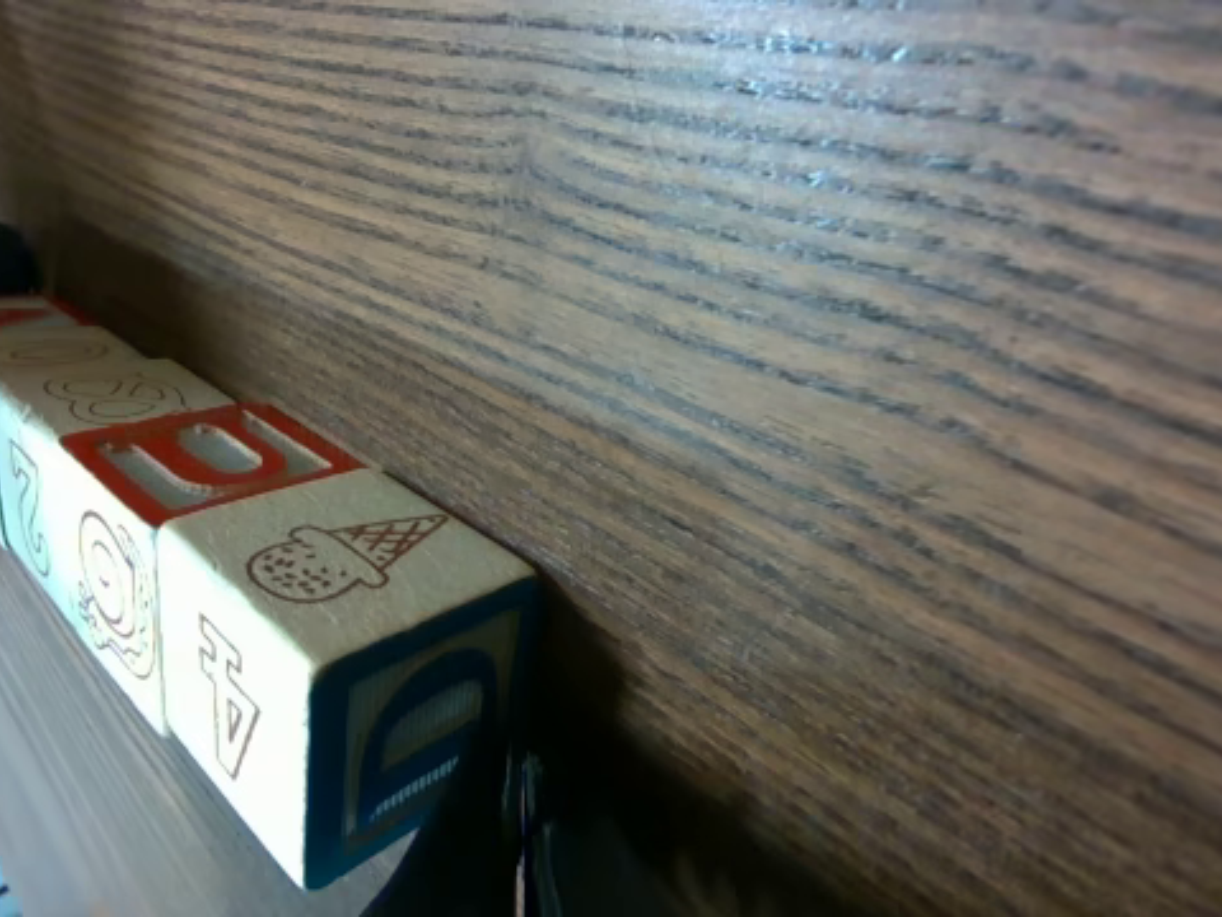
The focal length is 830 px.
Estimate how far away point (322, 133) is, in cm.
10.3
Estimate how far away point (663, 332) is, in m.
0.075
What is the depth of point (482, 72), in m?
0.083
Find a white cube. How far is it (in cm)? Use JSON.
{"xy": [347, 610], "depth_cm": 7.9}
